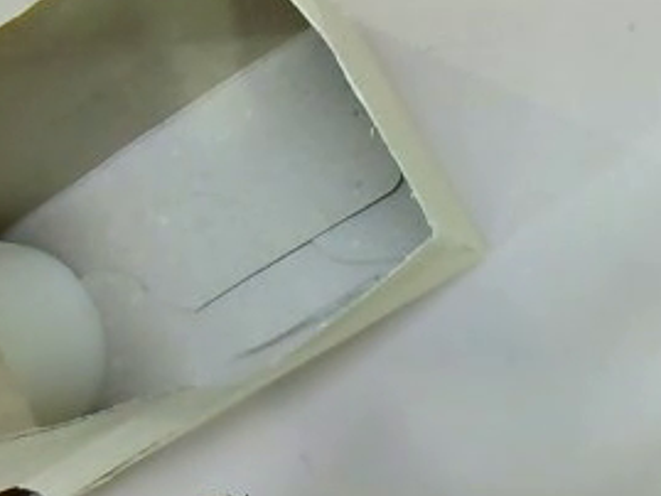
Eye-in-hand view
Operator: Any idea how far pixel [637, 214] is from pixel [264, 106]?
1: 22.2 cm
2: 11.3 cm
Robot: 2
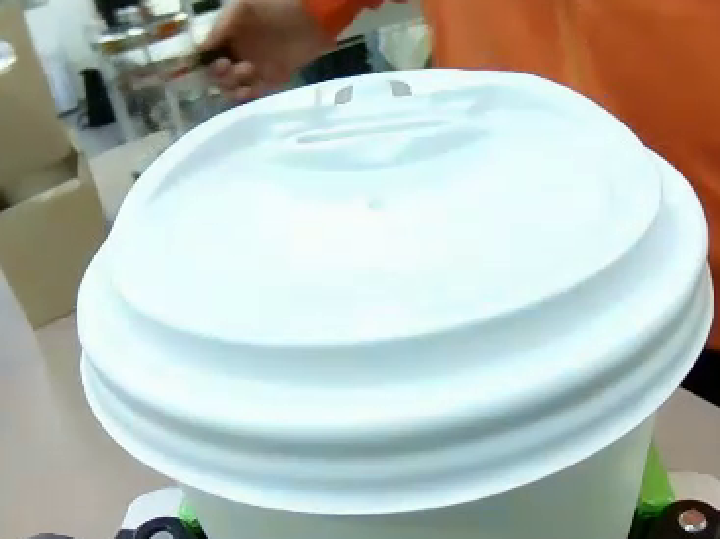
Operator: Any idea how far pixel [644, 512] is from pixel [513, 355]?
1: 5.9 cm
2: 3.9 cm
Robot: 1
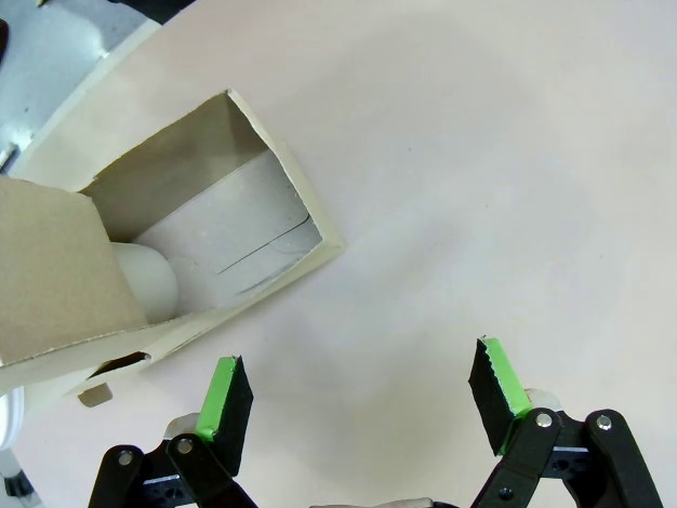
Operator: Any idea how far pixel [321, 344] is from pixel [618, 466]?
1: 19.2 cm
2: 35.8 cm
Robot: 1
